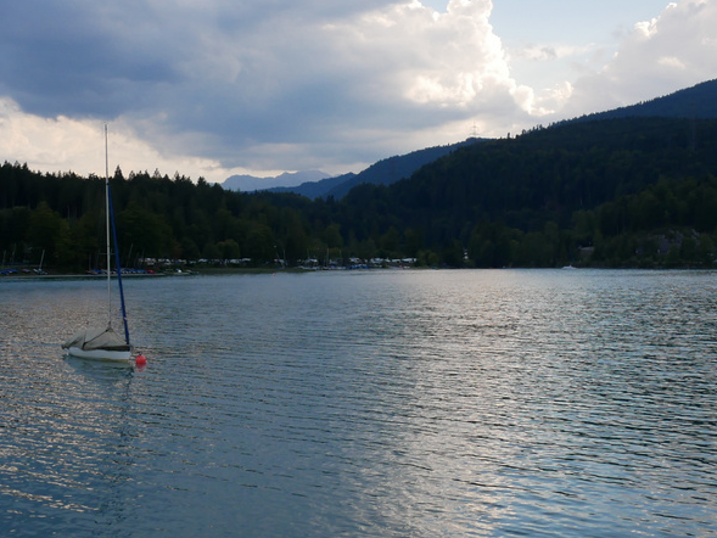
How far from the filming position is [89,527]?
24.1 meters

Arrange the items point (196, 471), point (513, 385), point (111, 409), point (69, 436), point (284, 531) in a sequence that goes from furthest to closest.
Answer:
1. point (513, 385)
2. point (111, 409)
3. point (69, 436)
4. point (196, 471)
5. point (284, 531)

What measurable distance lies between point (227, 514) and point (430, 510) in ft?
18.7

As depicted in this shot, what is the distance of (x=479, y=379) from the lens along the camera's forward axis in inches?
2139

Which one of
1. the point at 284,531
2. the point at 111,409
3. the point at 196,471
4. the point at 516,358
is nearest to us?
the point at 284,531

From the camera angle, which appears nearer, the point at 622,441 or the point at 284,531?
the point at 284,531

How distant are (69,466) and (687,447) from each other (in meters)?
22.6

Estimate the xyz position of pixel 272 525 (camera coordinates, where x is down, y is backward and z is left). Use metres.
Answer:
(6.84, -24.27, 2.34)

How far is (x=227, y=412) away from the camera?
140 feet

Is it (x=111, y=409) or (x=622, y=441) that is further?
(x=111, y=409)

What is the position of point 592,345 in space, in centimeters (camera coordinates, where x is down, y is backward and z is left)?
(619, -7408, -1878)

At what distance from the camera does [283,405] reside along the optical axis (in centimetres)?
4416

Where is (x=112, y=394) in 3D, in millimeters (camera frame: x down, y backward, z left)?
(6770, -48020, 13203)

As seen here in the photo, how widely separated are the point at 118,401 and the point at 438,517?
2544 centimetres

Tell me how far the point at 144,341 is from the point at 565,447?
50934mm

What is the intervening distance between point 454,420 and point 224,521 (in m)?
17.6

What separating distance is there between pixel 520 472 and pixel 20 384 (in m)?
32.5

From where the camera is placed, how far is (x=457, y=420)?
133 feet

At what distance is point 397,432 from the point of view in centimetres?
3738

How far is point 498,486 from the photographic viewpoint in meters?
28.7

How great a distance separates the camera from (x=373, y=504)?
26277 millimetres

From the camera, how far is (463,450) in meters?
33.9

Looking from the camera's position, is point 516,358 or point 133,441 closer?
point 133,441
